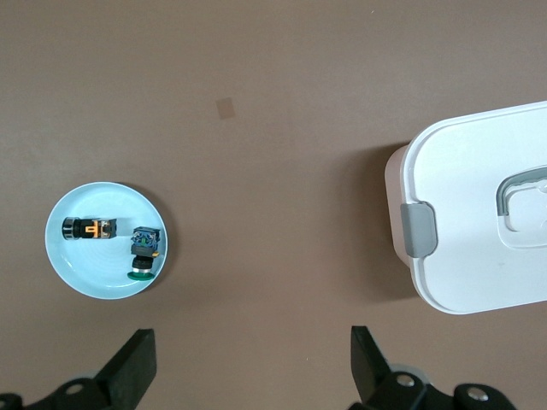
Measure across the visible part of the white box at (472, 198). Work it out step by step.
True size: about 23.5 cm
Endpoints: (463, 116), (485, 311)
Size in the image = sqrt((485 - 463)^2 + (311 - 116)^2) = 196 px
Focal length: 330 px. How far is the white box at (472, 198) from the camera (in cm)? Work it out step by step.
Depth = focal length * true size / size in the image = 330 * 23.5 / 196 = 39.6 cm
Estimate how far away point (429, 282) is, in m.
0.390
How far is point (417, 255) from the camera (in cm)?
38.5
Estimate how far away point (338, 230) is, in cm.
53.6
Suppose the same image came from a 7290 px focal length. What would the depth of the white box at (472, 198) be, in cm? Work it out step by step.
Depth = focal length * true size / size in the image = 7290 * 23.5 / 196 = 874.1 cm
